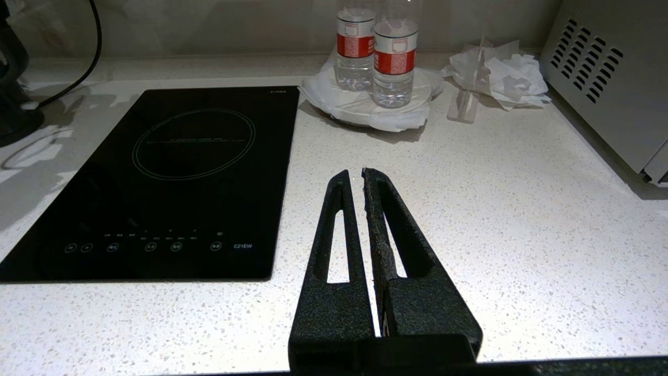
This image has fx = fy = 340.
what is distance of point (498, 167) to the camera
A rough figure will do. 48 cm.
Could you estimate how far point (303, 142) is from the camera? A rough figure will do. 53 cm.
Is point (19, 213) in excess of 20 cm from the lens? Yes.
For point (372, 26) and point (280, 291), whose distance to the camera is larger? Point (372, 26).
